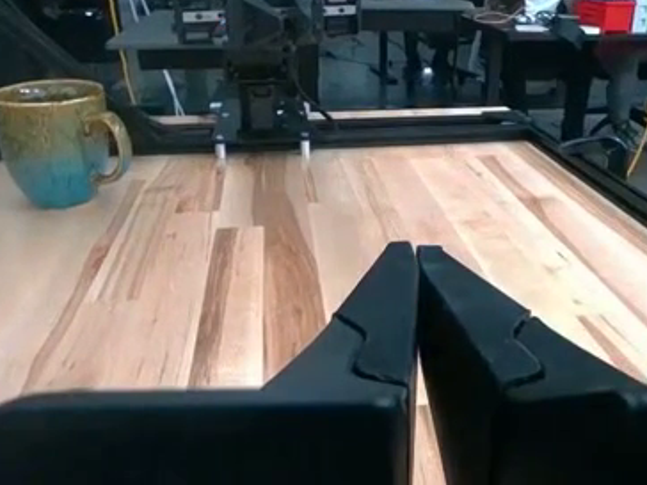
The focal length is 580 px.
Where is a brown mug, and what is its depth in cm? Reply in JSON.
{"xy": [59, 141], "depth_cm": 52.1}
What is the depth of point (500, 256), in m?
0.494
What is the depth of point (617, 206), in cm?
59.5
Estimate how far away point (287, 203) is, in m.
0.591
